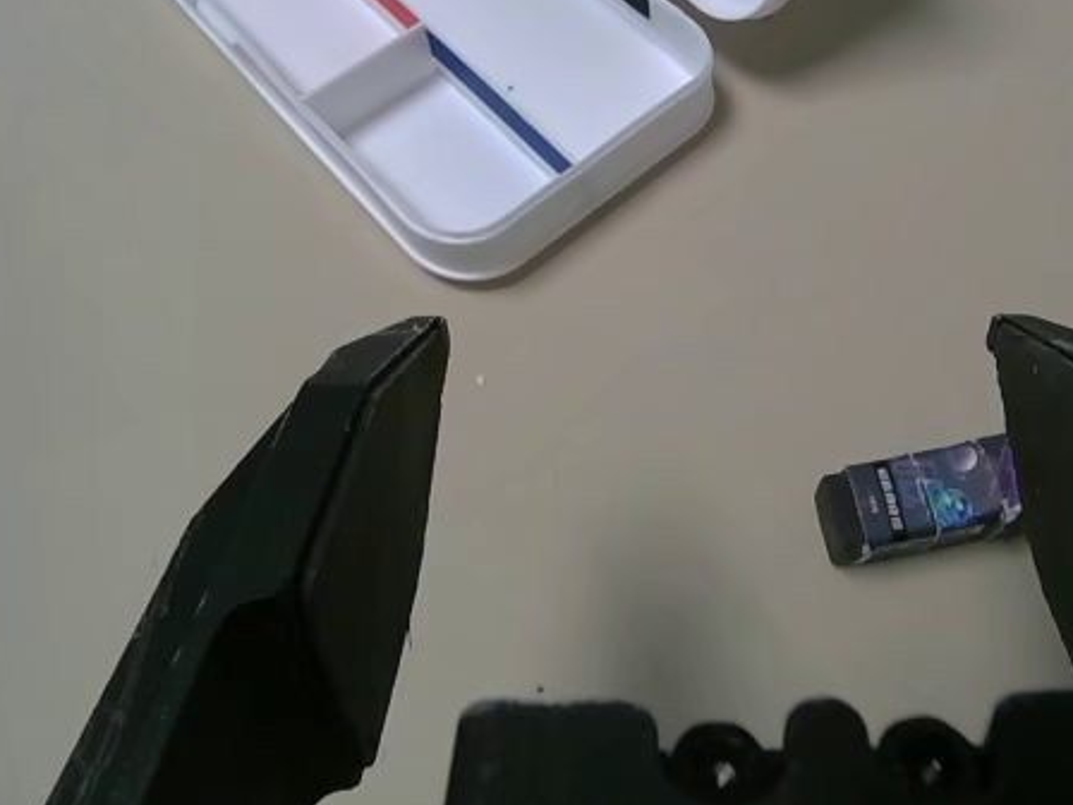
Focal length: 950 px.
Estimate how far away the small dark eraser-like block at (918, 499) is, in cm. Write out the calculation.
Actual size ≈ 1.7 cm
Edges: (909, 456), (929, 550)
Size in the image = √((929 − 909)² + (550 − 456)²) = 96 px
Depth = focal length × actual size ÷ size in the image = 950 × 1.7 ÷ 96 = 16.8 cm
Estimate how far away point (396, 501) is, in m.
0.102
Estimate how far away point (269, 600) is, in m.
0.074
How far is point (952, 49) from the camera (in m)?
0.230
